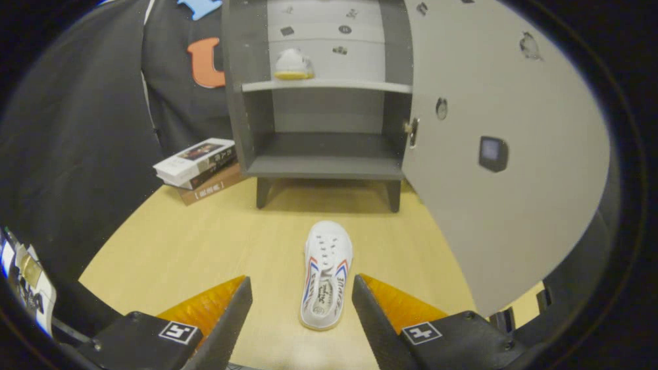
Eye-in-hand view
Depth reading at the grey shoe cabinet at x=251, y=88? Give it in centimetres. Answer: 36.9
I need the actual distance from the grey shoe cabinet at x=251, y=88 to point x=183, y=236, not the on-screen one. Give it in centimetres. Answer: 41.2
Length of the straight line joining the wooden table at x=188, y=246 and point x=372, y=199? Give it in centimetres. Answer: 49.3
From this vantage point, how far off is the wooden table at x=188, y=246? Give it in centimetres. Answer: 37.1
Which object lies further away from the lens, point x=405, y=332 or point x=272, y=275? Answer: point x=272, y=275
